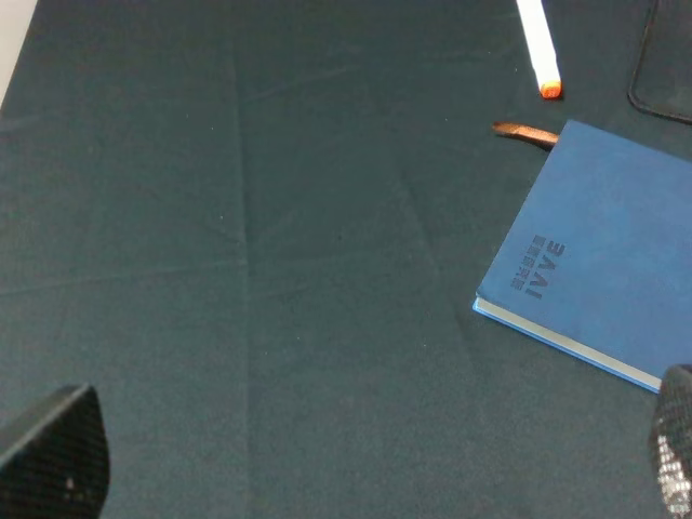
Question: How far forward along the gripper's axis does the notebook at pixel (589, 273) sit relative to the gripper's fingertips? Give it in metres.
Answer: 0.242 m

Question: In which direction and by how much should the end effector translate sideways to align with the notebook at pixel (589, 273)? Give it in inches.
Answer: right by 5.3 in

